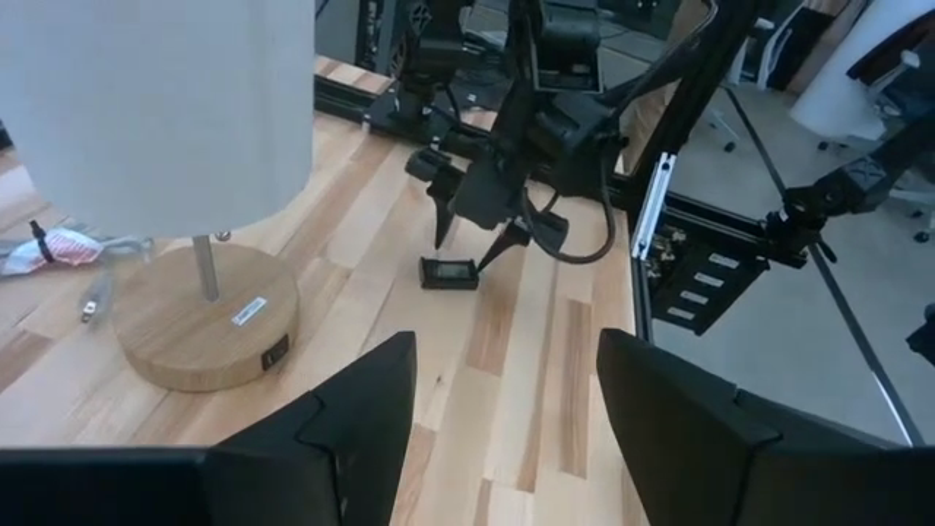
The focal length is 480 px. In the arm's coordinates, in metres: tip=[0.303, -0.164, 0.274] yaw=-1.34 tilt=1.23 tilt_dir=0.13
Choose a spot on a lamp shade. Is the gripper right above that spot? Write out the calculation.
Lamp shade: pixel (157, 86)
Going straight down, the gripper lands: below the picture
Offset right in the picture ≈ -0.149 m
Offset up in the picture ≈ 0.140 m
Picture right, in the arm's axes = (cos(yaw), sin(yaw)) = (cos(-1.34), sin(-1.34)) = (0.229, -0.973)
Picture up, in the arm's axes = (-sin(yaw), cos(yaw)) = (0.973, 0.229)
Move = offset right · picture right + offset up · picture up = -0.149 · (0.229, -0.973) + 0.140 · (0.973, 0.229) = (0.102, 0.177) m
Target = tip + move = (0.303, -0.164) + (0.102, 0.177) = (0.405, 0.013) m
Length of the move = √(0.102² + 0.177²) = 0.204 m
Lined up (within 0.02 m)? 0.204 ≥ 0.02, so no
